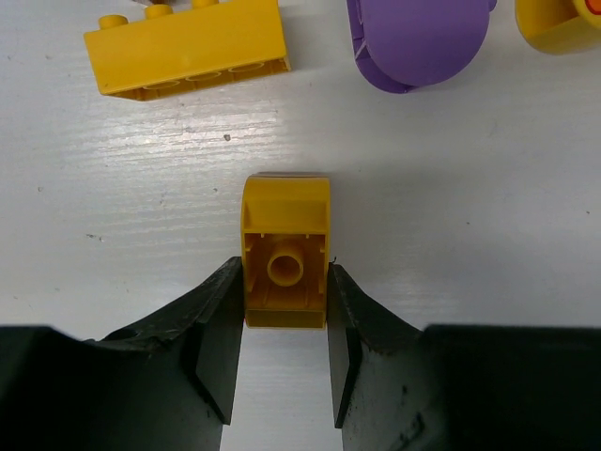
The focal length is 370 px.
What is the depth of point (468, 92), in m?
0.15
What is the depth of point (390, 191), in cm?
15.8
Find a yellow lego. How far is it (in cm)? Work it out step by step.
Pixel: (211, 44)
Endpoints: (92, 64), (281, 25)
Span in pixels = √((281 - 92)² + (64 - 25)²) = 193 px
Real span ≈ 6.3 cm
Depth = focal length × real span / span in pixels = 370 × 6.3 / 193 = 12.1 cm
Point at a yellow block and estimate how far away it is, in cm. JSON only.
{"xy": [558, 27], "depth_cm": 12.6}
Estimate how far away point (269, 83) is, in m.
0.15
